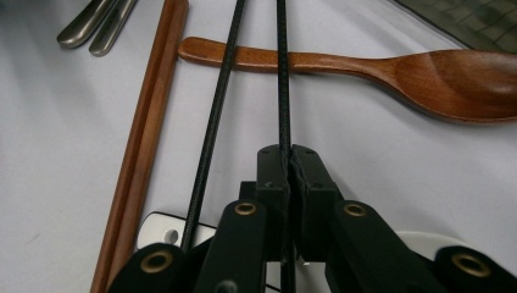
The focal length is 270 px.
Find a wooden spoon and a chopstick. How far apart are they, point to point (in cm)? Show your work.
Wooden spoon: at (459, 82), depth ≈ 12.5 cm
Chopstick: at (117, 247), depth ≈ 10.7 cm
Gap across the image ≈ 16.9 cm
Depth gap = 12.5 − 10.7 = 1.8 cm
Distance = √(gap across the image² + depth gap²) = √(16.9² + 1.8²) = 17.0 cm
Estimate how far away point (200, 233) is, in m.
0.103
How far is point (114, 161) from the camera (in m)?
0.133
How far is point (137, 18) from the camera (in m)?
0.182
